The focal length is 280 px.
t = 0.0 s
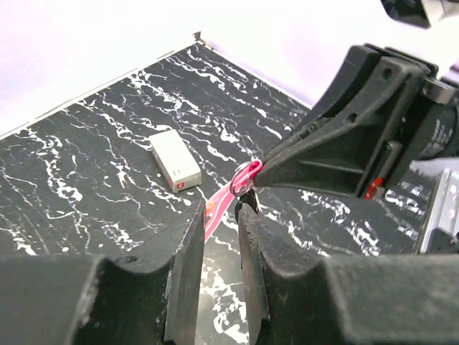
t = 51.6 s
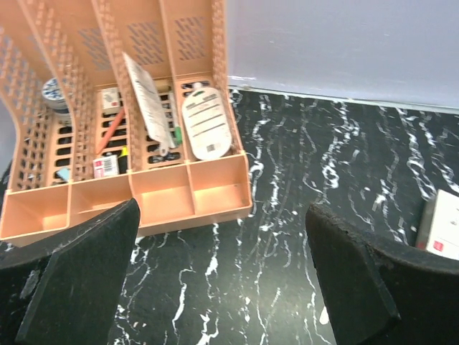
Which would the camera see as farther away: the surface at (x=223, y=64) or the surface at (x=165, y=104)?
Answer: The surface at (x=165, y=104)
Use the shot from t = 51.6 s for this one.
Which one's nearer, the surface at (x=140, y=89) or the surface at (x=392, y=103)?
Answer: The surface at (x=140, y=89)
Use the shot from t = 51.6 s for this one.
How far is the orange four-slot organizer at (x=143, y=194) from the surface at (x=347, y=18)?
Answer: 0.440 m
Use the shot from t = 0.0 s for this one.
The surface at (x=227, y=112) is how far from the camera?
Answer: 0.645 m
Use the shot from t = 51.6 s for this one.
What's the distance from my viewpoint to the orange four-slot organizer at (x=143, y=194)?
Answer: 0.429 m
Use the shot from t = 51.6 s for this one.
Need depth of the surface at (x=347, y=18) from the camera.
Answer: 0.464 m
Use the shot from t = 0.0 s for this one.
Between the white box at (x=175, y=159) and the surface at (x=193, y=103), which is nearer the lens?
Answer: The white box at (x=175, y=159)
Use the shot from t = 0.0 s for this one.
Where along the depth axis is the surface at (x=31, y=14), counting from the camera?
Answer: 0.463 m
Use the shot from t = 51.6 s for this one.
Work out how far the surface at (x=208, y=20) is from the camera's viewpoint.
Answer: 0.476 m
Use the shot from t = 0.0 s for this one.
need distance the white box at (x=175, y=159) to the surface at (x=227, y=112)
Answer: 0.209 m
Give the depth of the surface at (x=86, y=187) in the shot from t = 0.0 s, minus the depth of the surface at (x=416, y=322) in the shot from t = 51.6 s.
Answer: 0.409 m
